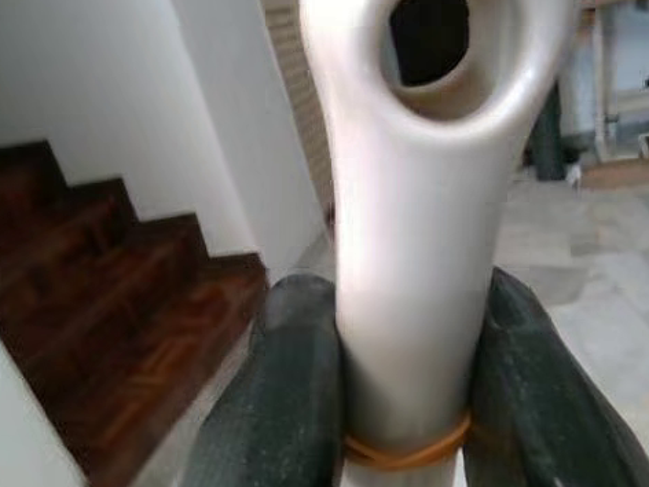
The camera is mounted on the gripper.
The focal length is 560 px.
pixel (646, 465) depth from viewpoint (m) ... 0.072
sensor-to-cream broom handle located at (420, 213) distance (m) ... 0.063
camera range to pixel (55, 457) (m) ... 0.990
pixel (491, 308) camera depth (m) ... 0.082
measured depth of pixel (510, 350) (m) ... 0.070
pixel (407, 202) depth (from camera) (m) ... 0.063
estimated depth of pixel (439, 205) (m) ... 0.062
